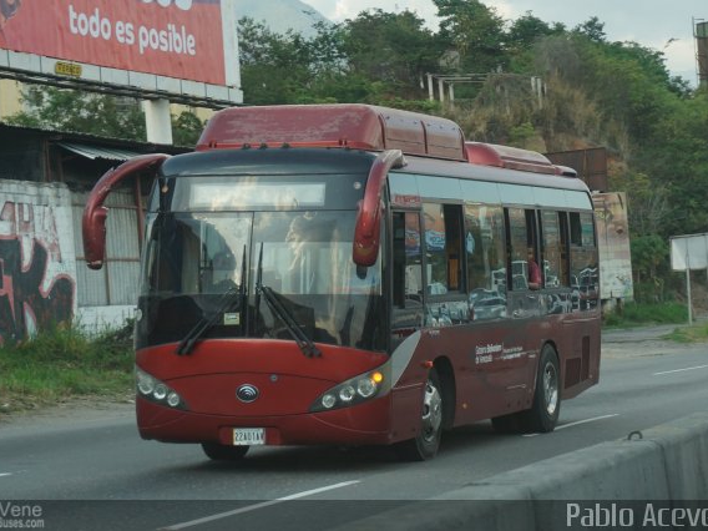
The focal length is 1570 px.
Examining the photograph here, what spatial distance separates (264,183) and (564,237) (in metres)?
6.31

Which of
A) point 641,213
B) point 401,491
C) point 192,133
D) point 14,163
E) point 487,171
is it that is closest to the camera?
point 401,491

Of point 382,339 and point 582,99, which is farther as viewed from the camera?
point 582,99

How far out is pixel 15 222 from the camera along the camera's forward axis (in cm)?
2675

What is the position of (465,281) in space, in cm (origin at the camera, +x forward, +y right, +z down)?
(1494, 106, 15)

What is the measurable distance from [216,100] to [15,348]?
1248 cm

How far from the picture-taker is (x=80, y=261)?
1153 inches

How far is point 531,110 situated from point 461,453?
53623 mm

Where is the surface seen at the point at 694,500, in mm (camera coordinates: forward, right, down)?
(8170, 1773, 1222)

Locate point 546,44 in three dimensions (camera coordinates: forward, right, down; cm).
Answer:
(7399, 907, -1042)

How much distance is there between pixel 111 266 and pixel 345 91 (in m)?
38.7

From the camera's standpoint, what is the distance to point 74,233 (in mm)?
28988

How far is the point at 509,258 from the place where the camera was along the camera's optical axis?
1634 cm

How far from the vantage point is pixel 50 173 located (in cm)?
2860

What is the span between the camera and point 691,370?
30.7 m

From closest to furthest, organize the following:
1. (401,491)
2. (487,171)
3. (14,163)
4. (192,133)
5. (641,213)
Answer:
(401,491) < (487,171) < (14,163) < (192,133) < (641,213)

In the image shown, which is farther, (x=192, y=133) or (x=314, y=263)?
(x=192, y=133)

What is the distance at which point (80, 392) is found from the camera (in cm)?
2386

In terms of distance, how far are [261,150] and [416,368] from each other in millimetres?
2290

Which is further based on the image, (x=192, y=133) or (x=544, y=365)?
(x=192, y=133)

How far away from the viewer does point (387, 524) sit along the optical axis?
4.91 m

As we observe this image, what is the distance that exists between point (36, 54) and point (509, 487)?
86.2ft

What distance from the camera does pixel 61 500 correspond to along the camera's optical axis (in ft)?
37.1
